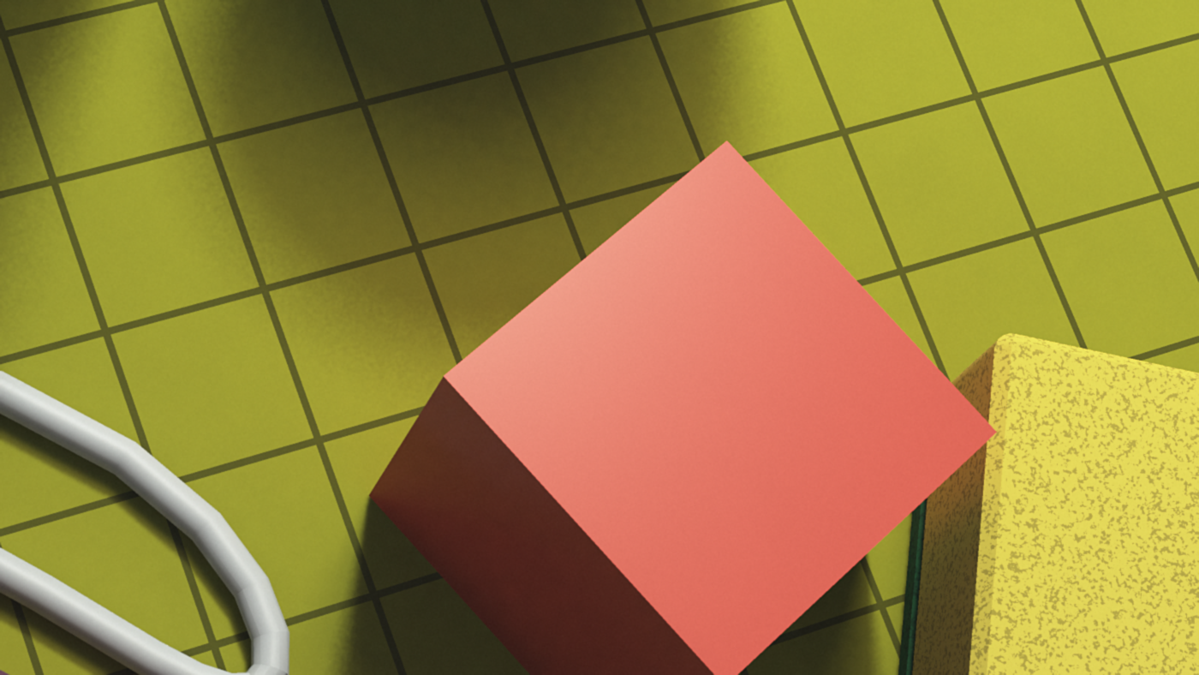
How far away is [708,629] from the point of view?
42.0 cm

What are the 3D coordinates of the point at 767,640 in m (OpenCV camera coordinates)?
(0.023, 0.041, 0.421)

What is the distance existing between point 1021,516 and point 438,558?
0.289 feet

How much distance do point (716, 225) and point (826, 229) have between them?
0.237 feet

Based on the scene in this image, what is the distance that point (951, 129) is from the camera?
52.2 centimetres

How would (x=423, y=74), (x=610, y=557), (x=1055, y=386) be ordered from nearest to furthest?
(x=610, y=557) < (x=1055, y=386) < (x=423, y=74)

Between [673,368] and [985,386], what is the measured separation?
6.3 cm

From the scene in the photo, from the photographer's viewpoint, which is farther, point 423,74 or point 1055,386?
point 423,74

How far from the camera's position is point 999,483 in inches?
18.18

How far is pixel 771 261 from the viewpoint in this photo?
441mm

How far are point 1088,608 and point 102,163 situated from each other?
16.6 cm

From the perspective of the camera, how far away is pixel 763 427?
1.416 feet

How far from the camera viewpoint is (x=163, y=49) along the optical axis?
19.32 inches

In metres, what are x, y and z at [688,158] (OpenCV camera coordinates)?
(0.015, -0.030, 0.508)

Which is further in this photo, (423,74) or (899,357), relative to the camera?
(423,74)

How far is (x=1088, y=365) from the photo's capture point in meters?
0.472

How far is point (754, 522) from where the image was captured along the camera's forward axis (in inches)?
16.79

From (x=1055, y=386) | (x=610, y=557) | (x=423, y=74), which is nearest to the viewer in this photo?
(x=610, y=557)

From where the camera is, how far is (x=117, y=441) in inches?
18.16

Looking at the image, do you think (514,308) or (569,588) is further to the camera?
(514,308)

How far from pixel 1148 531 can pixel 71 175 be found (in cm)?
17.4

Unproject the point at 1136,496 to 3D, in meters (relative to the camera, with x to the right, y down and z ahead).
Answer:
(0.081, 0.024, 0.467)
